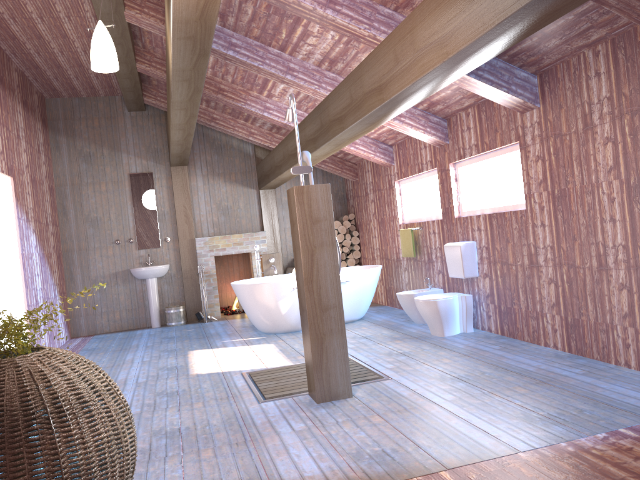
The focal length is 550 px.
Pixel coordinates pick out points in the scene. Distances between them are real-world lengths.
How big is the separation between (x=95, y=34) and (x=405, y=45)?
2.01 m

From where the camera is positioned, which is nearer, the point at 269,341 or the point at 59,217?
the point at 269,341

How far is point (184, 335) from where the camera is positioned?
7404 mm

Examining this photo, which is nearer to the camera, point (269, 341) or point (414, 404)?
point (414, 404)

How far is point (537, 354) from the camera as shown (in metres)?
4.42

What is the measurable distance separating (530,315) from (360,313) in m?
2.56

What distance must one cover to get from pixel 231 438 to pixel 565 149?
313 cm

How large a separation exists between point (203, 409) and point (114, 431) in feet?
5.23

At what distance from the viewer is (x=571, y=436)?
2.76 meters

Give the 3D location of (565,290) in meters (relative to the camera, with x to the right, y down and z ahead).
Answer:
(1.92, 0.39, 4.32)

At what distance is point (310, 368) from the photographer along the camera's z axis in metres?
3.83

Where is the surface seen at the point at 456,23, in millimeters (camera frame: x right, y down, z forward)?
(690, -1094, 2800)

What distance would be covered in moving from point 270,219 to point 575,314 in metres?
5.69

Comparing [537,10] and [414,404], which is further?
[414,404]

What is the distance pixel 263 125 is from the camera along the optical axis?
8338mm

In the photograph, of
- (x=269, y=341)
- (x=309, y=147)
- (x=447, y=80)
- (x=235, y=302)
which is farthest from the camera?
(x=235, y=302)

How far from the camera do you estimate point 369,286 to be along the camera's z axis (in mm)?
6940

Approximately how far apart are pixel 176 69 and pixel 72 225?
520 centimetres

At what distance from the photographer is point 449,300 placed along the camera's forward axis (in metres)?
5.47

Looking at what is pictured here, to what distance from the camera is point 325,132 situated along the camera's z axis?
5181 millimetres

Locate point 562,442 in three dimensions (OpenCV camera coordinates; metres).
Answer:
(1.18, 0.99, 2.70)

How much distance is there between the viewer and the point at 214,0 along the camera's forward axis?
301cm

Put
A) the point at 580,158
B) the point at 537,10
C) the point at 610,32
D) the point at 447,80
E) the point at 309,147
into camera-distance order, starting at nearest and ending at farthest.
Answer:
the point at 537,10, the point at 447,80, the point at 610,32, the point at 580,158, the point at 309,147
